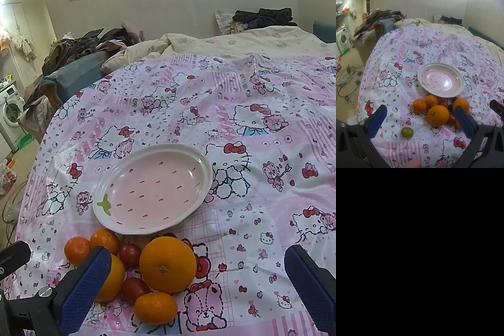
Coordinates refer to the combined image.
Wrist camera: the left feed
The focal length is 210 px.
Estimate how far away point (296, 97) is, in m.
0.43
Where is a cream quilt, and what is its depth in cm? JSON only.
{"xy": [274, 40], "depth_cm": 94.4}
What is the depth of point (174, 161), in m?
0.38
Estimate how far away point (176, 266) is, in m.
0.20
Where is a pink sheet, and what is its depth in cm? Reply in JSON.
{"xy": [309, 152], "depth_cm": 32.2}
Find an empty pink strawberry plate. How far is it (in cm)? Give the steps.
Location: (200, 166)
Endpoints: (96, 217), (208, 162)
Apparent span = √((208 - 96)² + (217 - 162)²) = 125 px
Actual span ≈ 19.5 cm
Distance from the camera = focal length × actual span / apparent span = 210 × 19.5 / 125 = 32.8 cm
